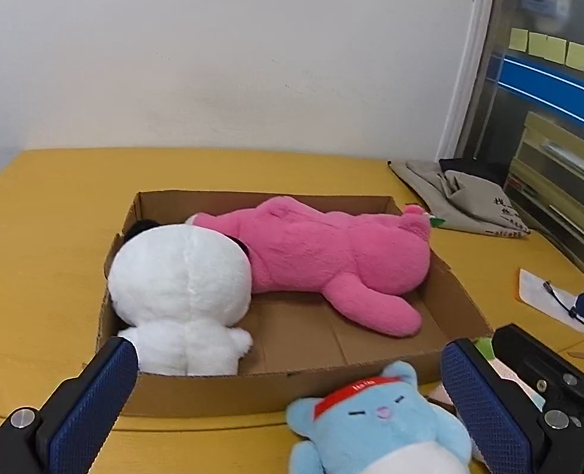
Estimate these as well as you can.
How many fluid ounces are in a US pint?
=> 16 fluid ounces
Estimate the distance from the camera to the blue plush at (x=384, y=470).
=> 9.4 in
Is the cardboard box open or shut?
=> Open
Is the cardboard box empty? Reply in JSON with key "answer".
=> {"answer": "no"}
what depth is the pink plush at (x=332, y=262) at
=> 18.6 in
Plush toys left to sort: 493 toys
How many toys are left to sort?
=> 493 toys
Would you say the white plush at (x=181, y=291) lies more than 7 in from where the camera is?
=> Yes
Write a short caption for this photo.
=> Soft plush toys lie in and around a cardboard box on a yellow table.
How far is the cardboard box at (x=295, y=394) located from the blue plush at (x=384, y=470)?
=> 4.9 in
